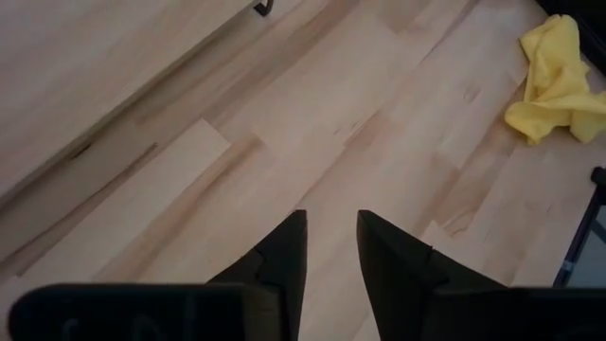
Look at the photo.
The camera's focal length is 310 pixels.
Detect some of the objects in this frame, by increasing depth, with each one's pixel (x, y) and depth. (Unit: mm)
- wooden board: [67, 67], 251 mm
- yellow cloth: [558, 93], 426 mm

